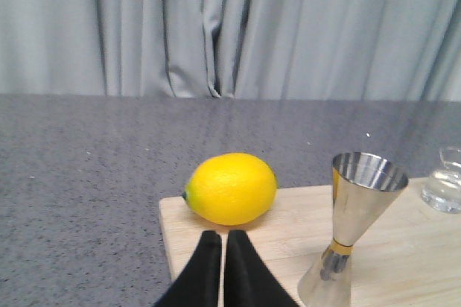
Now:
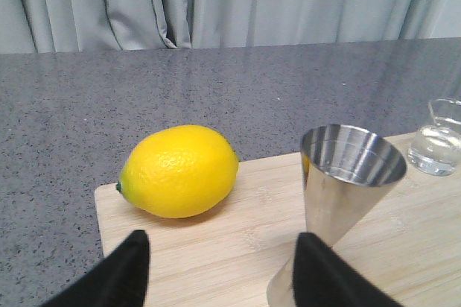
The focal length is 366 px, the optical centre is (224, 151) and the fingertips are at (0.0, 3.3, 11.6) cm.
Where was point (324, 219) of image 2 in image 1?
[347, 218]
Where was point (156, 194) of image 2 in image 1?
[214, 202]
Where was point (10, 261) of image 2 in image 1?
[93, 250]
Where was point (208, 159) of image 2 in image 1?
[255, 178]
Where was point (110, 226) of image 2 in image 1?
[172, 228]
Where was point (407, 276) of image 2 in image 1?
[417, 286]
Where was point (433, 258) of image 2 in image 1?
[440, 275]
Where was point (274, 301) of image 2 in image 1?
[304, 293]
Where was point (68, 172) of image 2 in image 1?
[135, 188]
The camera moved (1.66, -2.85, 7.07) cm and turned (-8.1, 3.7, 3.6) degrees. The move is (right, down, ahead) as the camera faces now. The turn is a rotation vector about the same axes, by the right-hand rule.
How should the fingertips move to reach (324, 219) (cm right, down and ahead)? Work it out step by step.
Match in image 1: (347, 218)
Lens distortion: small
Without the rotation = (347, 218) rotated by (8.1, -3.7, -3.6) degrees = (322, 158)
Shift in y = 158 - 219 = -61 px
Pixels from centre = 158 - 151 = 7 px
Depth = (focal length · move down - pixels from centre · move ahead) / shift = (366 · (-2.85) - 7 · 7.07) / (-61) = (-1043.1 - 49.49) / (-61) = -1092.59 / (-61) = 17.9 cm
Right of the camera = (x - centre x) · depth / focal length = (324 - 224) · 17.9 / 366 = 4.9 cm
Down from the camera = (y - centre y) · depth / focal length = (219 - 151) · 17.9 / 366 = 3.3 cm
Offset = (right, down, depth) - fingertips = (4.9, 3.3, 17.9) - (0.0, 3.3, 11.6) = (4.9, 0.0, 6.3) cm
Would closing now pinch that exact spot? no
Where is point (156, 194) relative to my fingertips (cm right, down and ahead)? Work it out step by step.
Match in image 1: (214, 202)
Lens distortion: small
Without the rotation = (214, 202) rotated by (8.1, -3.7, -3.6) degrees = (192, 151)
Shift in y = 151 - 194 = -43 px
Pixels from centre = 151 - 151 = 0 px
Depth = (focal length · move down - pixels from centre · move ahead) / shift = (366 · (-2.85) - 0 · 7.07) / (-43) = (-1043.1 - 0) / (-43) = -1043.1 / (-43) = 24.3 cm
Right of the camera = (x - centre x) · depth / focal length = (156 - 224) · 24.3 / 366 = -4.5 cm
Down from the camera = (y - centre y) · depth / focal length = (194 - 151) · 24.3 / 366 = 2.9 cm
Offset = (right, down, depth) - fingertips = (-4.5, 2.9, 24.3) - (0.0, 3.3, 11.6) = (-4.5, -0.4, 12.7) cm
Would closing now pinch that exact spot? no
